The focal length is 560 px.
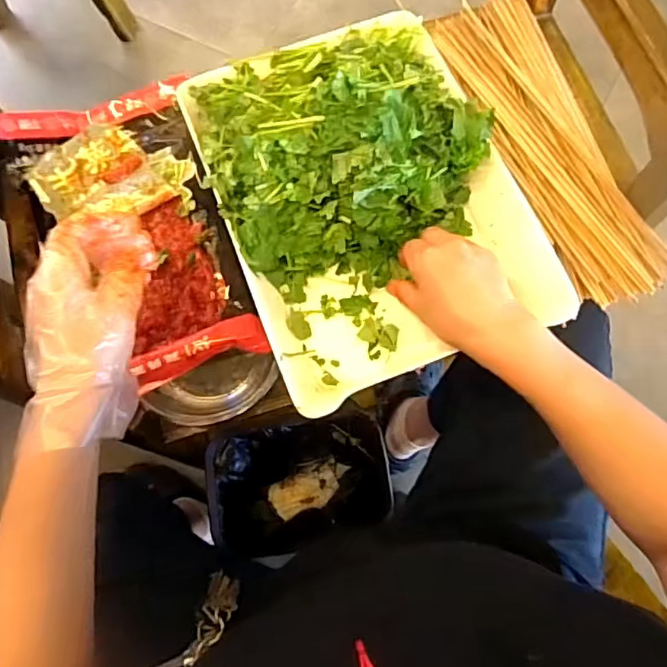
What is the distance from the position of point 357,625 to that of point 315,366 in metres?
0.202

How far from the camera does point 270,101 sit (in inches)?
19.04

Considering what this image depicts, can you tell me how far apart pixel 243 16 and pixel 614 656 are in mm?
1486

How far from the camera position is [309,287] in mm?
492

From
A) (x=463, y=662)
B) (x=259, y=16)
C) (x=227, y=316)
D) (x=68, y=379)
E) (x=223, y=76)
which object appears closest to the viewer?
(x=68, y=379)

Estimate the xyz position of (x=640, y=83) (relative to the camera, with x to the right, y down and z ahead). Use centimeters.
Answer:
(25.0, -20.3, 45.4)

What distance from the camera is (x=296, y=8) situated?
1.389 metres

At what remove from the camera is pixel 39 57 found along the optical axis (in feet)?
4.714

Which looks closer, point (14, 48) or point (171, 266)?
point (171, 266)

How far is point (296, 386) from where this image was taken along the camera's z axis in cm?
42.2

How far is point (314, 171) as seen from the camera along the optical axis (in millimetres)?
463

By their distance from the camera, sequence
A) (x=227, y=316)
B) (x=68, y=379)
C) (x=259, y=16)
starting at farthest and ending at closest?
1. (x=259, y=16)
2. (x=227, y=316)
3. (x=68, y=379)

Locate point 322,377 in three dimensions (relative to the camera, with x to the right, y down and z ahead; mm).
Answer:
(-9, 37, 466)

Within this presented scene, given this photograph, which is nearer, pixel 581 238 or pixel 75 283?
pixel 75 283

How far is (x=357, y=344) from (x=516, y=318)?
13.9 centimetres

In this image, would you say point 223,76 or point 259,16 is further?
point 259,16

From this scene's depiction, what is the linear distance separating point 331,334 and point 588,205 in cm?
26.0

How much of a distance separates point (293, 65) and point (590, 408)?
38.7 cm

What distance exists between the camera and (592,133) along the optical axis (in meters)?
0.530

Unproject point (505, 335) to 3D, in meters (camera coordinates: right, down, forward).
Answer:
(0.124, 0.001, 0.403)

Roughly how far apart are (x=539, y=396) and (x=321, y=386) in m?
0.172

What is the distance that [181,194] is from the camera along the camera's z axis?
0.501 metres

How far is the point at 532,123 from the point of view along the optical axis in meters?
0.532
